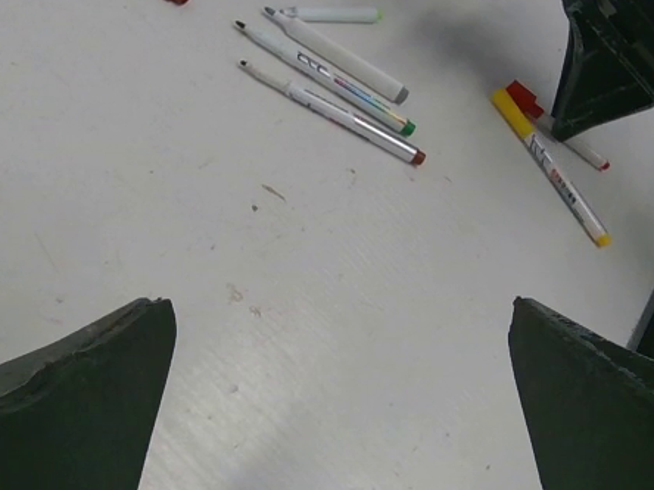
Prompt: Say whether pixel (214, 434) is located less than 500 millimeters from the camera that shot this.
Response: yes

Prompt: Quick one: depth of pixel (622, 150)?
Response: It's 48.6 centimeters away.

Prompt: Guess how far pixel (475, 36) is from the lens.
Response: Close to 47.1 centimeters.

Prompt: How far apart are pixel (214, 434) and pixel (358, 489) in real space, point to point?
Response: Just about 7.5 centimeters.

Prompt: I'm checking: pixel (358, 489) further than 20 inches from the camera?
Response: no

